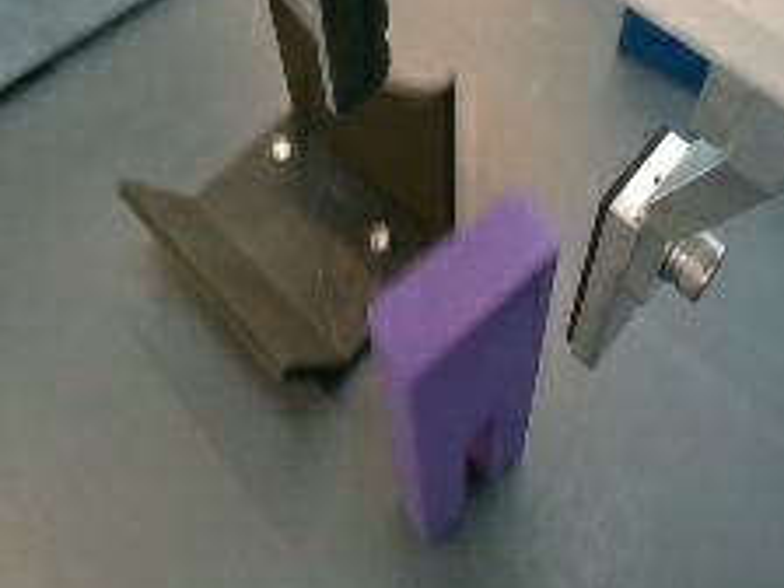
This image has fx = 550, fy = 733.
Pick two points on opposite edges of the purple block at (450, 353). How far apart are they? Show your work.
Real span: about 9.9 cm
Edge pixels: (420, 532), (473, 225)
Span in the image = sqrt((473 - 420)^2 + (532 - 225)^2) = 312 px
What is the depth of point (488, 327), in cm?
14.4
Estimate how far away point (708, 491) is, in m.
0.219
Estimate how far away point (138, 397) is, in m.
0.245
